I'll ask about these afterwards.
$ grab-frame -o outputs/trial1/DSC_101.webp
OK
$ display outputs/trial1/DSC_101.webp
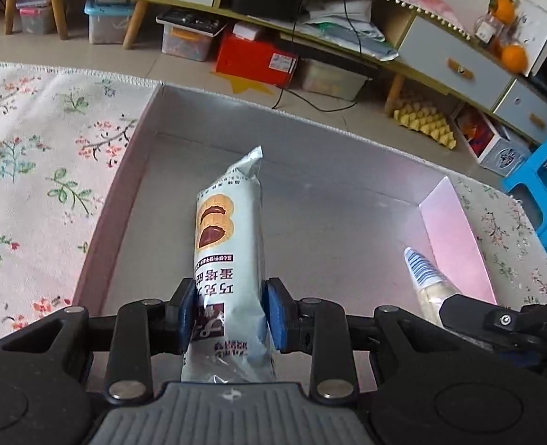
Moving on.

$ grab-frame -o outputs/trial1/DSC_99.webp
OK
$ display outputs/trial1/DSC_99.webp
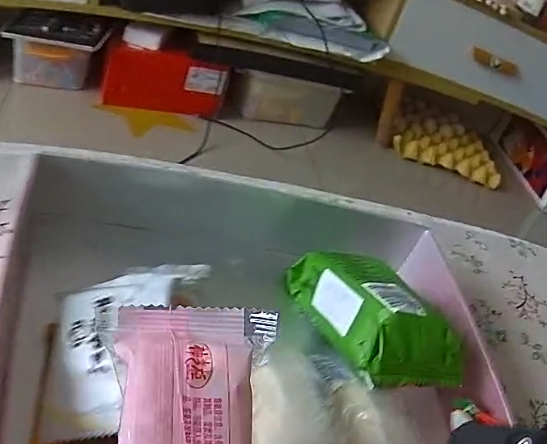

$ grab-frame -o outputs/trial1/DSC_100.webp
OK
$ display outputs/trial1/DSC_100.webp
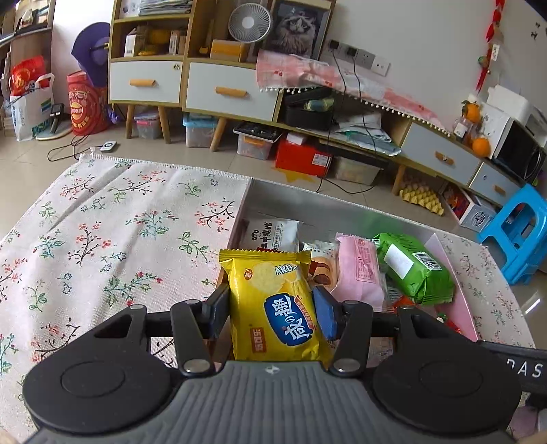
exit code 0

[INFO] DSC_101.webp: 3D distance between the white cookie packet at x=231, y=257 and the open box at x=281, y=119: 137 millimeters
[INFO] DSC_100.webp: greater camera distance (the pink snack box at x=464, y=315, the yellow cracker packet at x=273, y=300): The pink snack box
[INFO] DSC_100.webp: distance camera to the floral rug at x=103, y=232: 223 millimeters
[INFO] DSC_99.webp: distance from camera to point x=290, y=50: 1092 millimeters
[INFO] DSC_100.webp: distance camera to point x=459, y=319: 204 millimeters
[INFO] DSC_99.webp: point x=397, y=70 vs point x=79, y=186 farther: Point x=397, y=70
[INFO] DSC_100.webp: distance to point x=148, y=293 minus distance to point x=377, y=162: -815 millimeters
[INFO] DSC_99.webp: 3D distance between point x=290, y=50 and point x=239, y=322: 995 millimeters
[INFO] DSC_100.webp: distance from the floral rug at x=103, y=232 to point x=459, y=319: 386 millimeters
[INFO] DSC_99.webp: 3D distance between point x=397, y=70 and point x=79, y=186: 934 millimeters
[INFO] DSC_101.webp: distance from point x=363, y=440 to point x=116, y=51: 1095 millimeters
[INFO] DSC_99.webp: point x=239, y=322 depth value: 160 millimeters
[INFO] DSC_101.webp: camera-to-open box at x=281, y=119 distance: 246 millimeters
